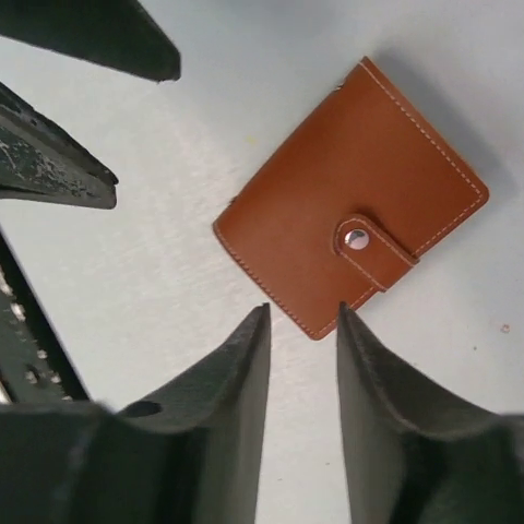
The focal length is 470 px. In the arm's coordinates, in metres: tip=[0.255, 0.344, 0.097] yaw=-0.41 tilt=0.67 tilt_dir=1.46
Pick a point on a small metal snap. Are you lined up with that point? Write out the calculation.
Small metal snap: pixel (356, 237)
Where the gripper would land if lowered straight down: (336, 263)
Error right in the picture ≈ 0.009 m
Error up in the picture ≈ 0.013 m
Picture right, in the arm's axes = (cos(yaw), sin(yaw)) = (cos(-0.41), sin(-0.41)) = (0.917, -0.399)
Picture up, in the arm's axes = (-sin(yaw), cos(yaw)) = (0.399, 0.917)
Move = error right × picture right + error up × picture up = 0.009 × (0.917, -0.399) + 0.013 × (0.399, 0.917) = (0.013, 0.008) m
Goal = tip + move = (0.255, 0.344) + (0.013, 0.008) = (0.268, 0.352) m
Length of the move = √(0.013² + 0.008²) = 0.015 m
Lined up (within 0.02 m)? 0.015 < 0.02, so yes
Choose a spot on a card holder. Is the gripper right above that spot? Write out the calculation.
Card holder: pixel (362, 190)
Where the gripper would land if lowered straight down: (336, 263)
Error right in the picture ≈ 0.011 m
Error up in the picture ≈ 0.033 m
Picture right, in the arm's axes = (cos(yaw), sin(yaw)) = (cos(-0.41), sin(-0.41)) = (0.917, -0.399)
Picture up, in the arm's axes = (-sin(yaw), cos(yaw)) = (0.399, 0.917)
Move = error right × picture right + error up × picture up = 0.011 × (0.917, -0.399) + 0.033 × (0.399, 0.917) = (0.023, 0.026) m
Goal = tip + move = (0.255, 0.344) + (0.023, 0.026) = (0.278, 0.370) m
Length of the move = √(0.023² + 0.026²) = 0.035 m
Lined up (within 0.02 m)? 0.035 ≥ 0.02, so no
